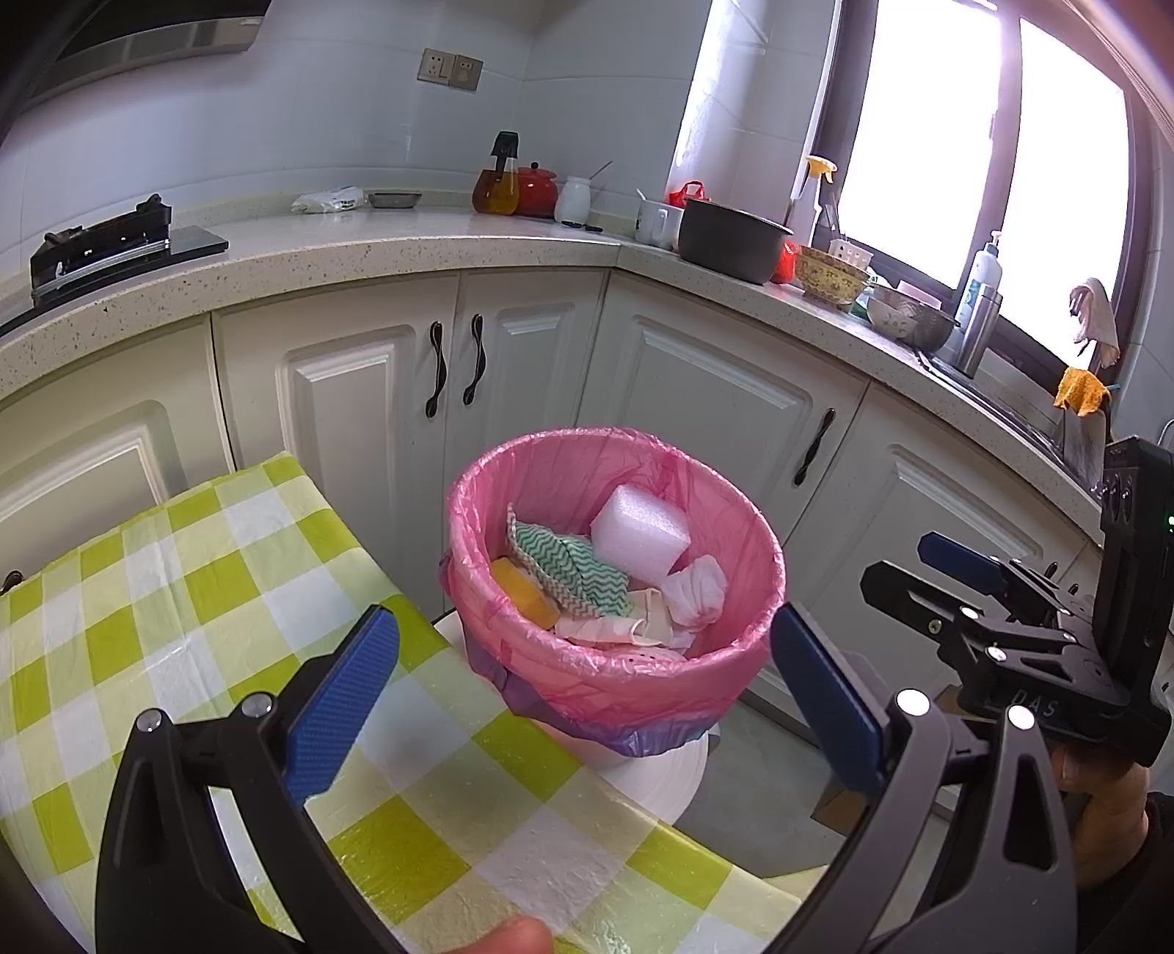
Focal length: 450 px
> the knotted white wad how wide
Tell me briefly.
My estimate is 55 mm.
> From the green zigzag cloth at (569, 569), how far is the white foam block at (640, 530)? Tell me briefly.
Around 65 mm, point to point.
